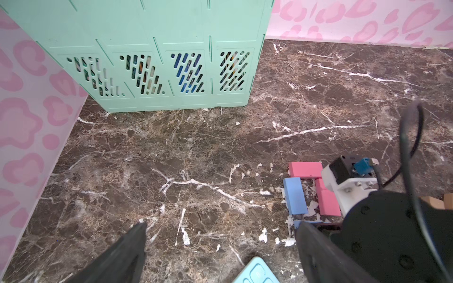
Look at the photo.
> If the arm swaps the places of the pink building block at pixel (329, 207) and the calculator, which way does the calculator travel in the image, left or right?
right
> Would a leftward swipe starting at the calculator, as seen by the camera, head toward the pink building block at pixel (329, 207)?
no
> Does the left half of the photo contain less or more of the blue block at pixel (296, 203) than the right half?
less
